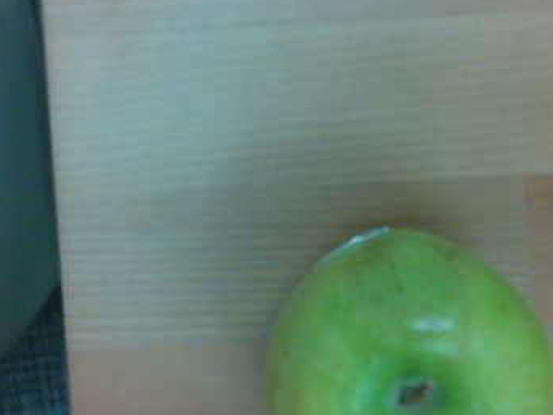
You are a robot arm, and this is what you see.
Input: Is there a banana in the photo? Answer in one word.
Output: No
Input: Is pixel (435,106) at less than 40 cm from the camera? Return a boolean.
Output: True
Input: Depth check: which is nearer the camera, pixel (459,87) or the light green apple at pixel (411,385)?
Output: light green apple at pixel (411,385)
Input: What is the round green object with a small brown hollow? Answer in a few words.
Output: A green apple
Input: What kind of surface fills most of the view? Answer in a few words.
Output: A light wooden surface
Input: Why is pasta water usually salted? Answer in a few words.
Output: To season the pasta
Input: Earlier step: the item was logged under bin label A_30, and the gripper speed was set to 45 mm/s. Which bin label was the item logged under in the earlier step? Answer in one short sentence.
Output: The item was logged under bin label A_30.
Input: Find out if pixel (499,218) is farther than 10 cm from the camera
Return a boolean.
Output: True
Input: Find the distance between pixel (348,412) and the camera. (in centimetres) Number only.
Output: 21
